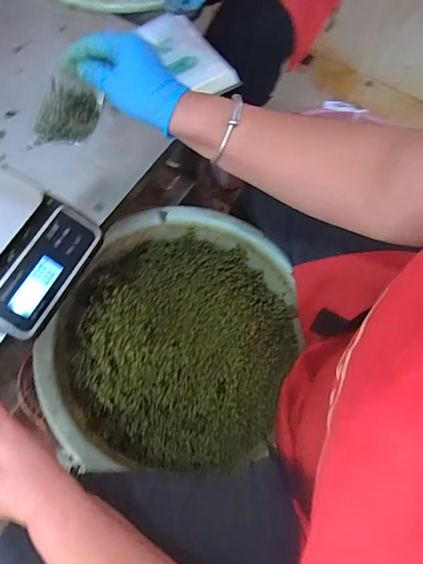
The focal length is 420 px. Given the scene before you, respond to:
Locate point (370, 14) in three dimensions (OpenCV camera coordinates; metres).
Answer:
(0.507, -0.863, 1.314)

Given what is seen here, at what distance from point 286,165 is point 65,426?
1.322ft

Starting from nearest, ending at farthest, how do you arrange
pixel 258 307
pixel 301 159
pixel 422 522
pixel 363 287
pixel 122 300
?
1. pixel 422 522
2. pixel 301 159
3. pixel 363 287
4. pixel 122 300
5. pixel 258 307

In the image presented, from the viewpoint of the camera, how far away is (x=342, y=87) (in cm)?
122.3

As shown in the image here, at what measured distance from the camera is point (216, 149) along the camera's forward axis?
1.254 ft

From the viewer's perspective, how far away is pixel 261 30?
0.761m

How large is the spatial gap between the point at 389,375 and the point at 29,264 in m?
0.347

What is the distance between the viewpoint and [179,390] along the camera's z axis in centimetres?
52.5

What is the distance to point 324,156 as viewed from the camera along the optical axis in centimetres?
37.0

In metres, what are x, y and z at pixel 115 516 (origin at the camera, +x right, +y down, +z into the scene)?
(-0.078, 0.183, 0.344)

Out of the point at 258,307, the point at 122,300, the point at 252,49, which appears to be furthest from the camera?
the point at 252,49

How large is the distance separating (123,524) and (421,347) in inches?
10.18

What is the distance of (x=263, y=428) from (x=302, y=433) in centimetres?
12.4

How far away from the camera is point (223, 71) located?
1.806 feet

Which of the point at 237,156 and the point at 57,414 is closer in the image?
the point at 237,156

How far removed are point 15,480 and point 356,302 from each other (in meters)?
0.389

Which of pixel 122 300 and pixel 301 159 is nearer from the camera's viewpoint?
pixel 301 159

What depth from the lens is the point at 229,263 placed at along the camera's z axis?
0.650 metres

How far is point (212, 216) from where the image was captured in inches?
24.62

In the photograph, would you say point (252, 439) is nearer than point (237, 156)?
No

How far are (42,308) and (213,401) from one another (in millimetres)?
243

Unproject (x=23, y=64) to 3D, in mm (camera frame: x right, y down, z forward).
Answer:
(-272, -315, 547)

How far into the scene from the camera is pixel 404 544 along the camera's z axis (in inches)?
8.27
